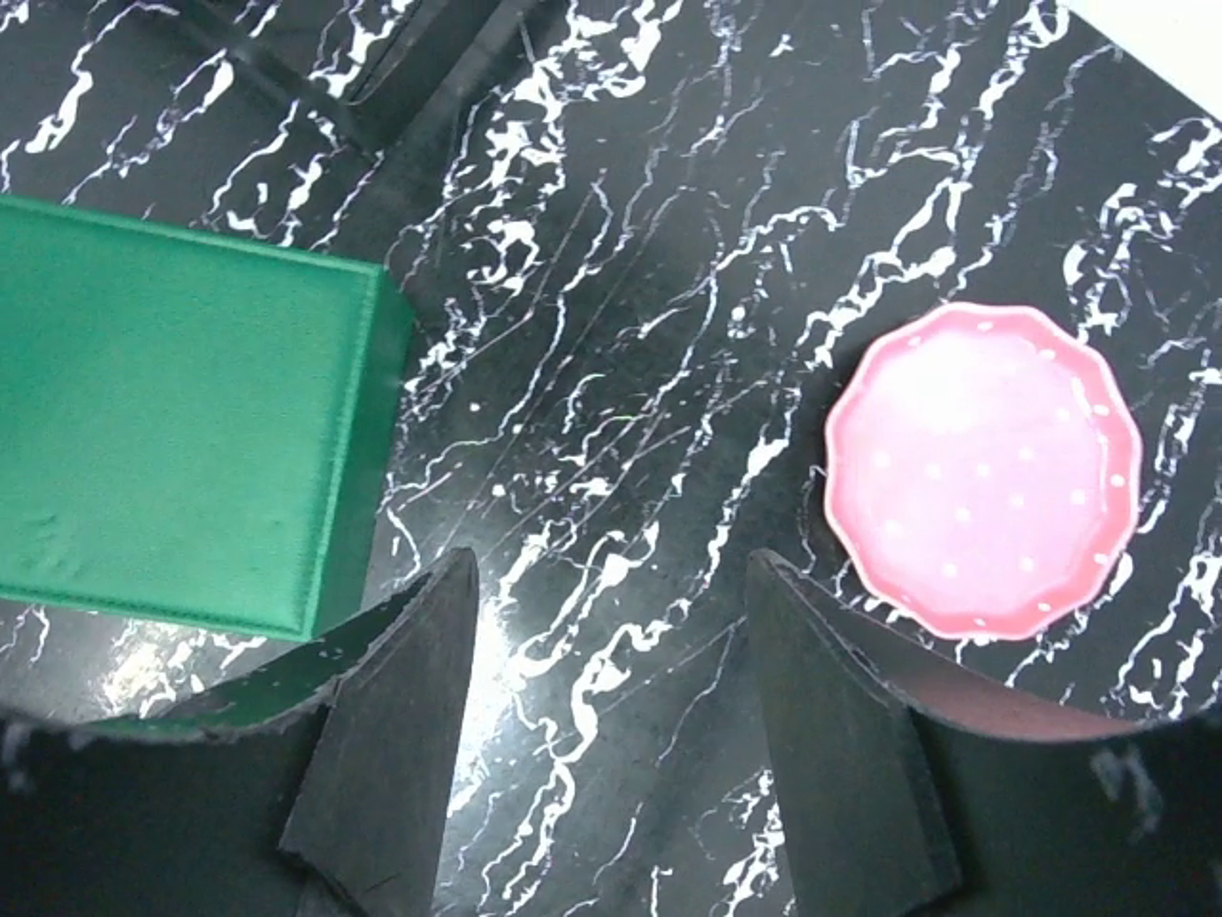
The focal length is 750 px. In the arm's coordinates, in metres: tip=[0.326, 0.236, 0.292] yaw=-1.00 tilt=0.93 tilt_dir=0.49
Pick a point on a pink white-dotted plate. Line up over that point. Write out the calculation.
Pink white-dotted plate: at (986, 469)
Where the gripper would land: (566, 526)
Offset right in the image ~ 0.250 m
Offset up in the image ~ 0.031 m
Image right, in the arm's axes = (cos(yaw), sin(yaw)) = (cos(-1.00), sin(-1.00)) = (0.540, -0.841)
Image up, in the arm's axes = (-sin(yaw), cos(yaw)) = (0.841, 0.540)
Move = offset right * image right + offset up * image up = 0.250 * (0.540, -0.841) + 0.031 * (0.841, 0.540) = (0.161, -0.194) m
New position = tip + move = (0.326, 0.236) + (0.161, -0.194) = (0.487, 0.042) m
Distance to move = sqrt(0.161**2 + (-0.194)**2) = 0.252 m
Lined up before moving (within 0.02 m)? 0.252 >= 0.02, so no
